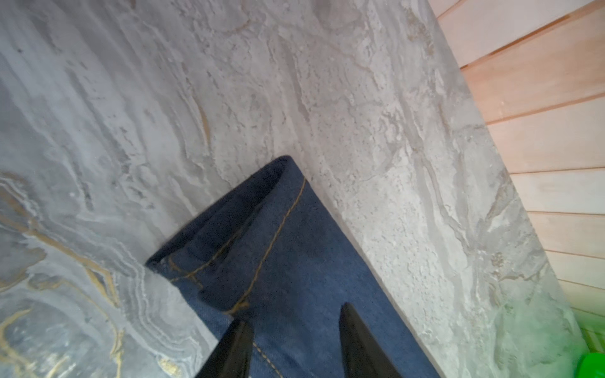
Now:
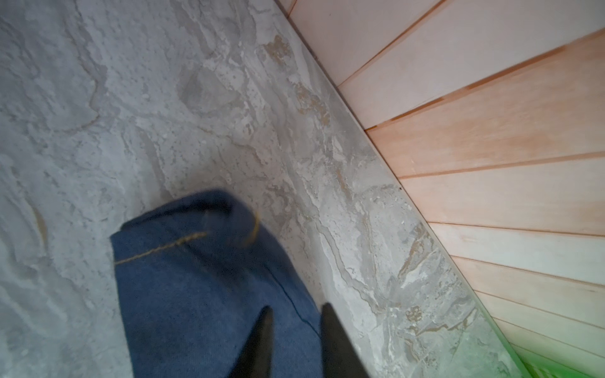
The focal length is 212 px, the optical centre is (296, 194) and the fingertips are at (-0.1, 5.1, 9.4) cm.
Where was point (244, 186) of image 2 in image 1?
[364, 110]
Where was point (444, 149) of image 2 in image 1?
[548, 81]
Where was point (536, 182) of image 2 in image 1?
out of view
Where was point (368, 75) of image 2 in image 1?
[465, 9]
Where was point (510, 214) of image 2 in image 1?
out of view
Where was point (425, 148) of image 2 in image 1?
[527, 82]
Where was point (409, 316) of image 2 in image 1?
[493, 261]
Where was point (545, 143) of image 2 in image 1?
out of view
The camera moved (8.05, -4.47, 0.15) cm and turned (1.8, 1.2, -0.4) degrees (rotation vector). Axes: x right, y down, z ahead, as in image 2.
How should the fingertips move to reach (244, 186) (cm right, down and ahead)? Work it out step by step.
In image 1: (364, 110)
Lens distortion: small
Corrected for the turn = (364, 110) rotated by (-1.8, -1.2, 0.4) degrees = (359, 119)
Disparity in x = 359 − 244 = 115 px
Pixels from centre = 359 − 296 = 63 px
Depth = (focal length × move right − pixels from centre × move ahead) / disparity = (212 × 8.05 − 63 × 0.15) / 115 = (1706.6 − 9.45) / 115 = 1697.15 / 115 = 14.8 cm
Right of the camera = (x − centre x) × depth / focal length = (244 − 296) × 14.8 / 212 = -3.6 cm
Down from the camera = (y − centre y) × depth / focal length = (186 − 194) × 14.8 / 212 = -0.6 cm
Offset = (right, down, depth) − fingertips = (-3.6, -0.6, 14.8) − (-0.1, 5.1, 9.4) = (-3.5, -5.7, 5.4) cm
Would closing now pinch that exact spot? no
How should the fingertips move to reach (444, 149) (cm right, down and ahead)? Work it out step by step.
In image 1: (548, 81)
Lens distortion: small
Corrected for the turn = (548, 81) rotated by (-1.8, -1.2, 0.4) degrees = (534, 94)
Disparity in x = 534 − 444 = 90 px
Pixels from centre = 534 − 296 = 238 px
Depth = (focal length × move right − pixels from centre × move ahead) / disparity = (212 × 8.05 − 238 × 0.15) / 90 = (1706.6 − 35.7) / 90 = 1670.9 / 90 = 18.6 cm
Right of the camera ≈ 13.1 cm
Down from the camera ≈ -3.8 cm
Offset = (right, down, depth) − fingertips = (13.1, -3.8, 18.6) − (-0.1, 5.1, 9.4) = (13.2, -8.9, 9.2) cm
Would closing now pinch that exact spot? no
